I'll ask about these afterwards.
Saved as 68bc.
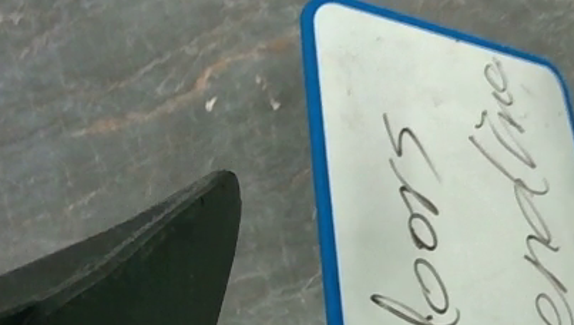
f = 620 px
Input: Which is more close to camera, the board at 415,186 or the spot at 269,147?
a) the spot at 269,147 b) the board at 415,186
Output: b)
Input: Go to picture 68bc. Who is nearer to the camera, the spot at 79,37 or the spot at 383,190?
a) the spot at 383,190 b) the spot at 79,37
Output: a)
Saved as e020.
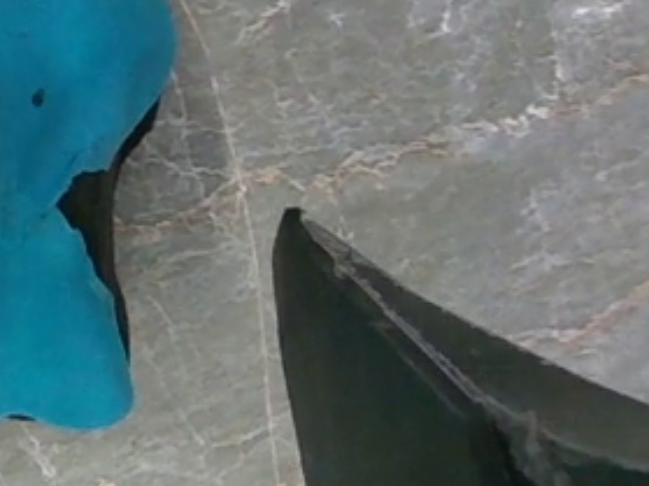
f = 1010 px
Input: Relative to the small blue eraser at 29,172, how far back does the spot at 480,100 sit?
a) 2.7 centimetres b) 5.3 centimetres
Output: b)
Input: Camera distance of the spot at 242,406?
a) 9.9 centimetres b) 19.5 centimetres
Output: b)
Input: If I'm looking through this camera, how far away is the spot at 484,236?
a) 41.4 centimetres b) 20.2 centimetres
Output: b)
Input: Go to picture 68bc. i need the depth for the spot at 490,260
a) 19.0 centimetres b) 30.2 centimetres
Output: b)
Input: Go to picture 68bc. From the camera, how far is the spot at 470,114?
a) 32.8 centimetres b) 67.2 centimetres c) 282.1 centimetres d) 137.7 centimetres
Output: a)
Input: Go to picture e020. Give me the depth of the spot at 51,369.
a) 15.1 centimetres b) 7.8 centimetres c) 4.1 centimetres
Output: a)
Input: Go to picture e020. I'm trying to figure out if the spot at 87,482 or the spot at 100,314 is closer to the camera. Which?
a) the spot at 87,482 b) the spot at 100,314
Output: b)
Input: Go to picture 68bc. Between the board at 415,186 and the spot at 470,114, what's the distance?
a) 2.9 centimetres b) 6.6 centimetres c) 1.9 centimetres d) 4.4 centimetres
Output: b)
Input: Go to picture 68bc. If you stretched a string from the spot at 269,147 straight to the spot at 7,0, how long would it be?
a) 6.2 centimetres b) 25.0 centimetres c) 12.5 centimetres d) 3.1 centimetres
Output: b)
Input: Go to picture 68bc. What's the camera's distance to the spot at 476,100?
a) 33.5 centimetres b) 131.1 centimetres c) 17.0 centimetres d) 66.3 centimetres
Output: a)
